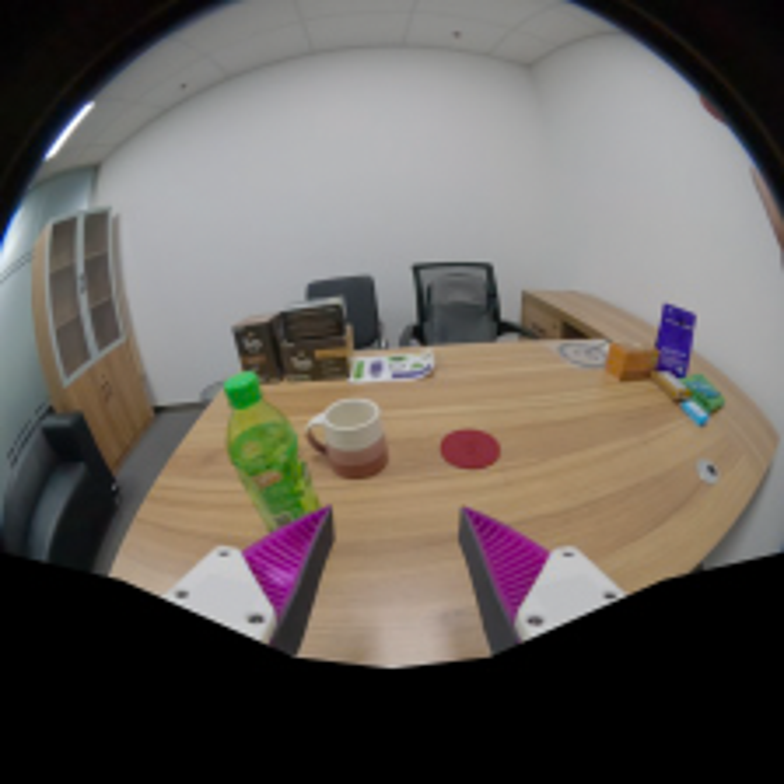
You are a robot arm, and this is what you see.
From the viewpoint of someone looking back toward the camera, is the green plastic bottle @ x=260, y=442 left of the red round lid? no
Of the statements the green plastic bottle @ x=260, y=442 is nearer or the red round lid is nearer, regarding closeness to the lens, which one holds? the green plastic bottle is nearer
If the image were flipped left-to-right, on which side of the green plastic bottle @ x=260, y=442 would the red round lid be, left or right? left
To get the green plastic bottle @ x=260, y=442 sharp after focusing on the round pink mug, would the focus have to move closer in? yes
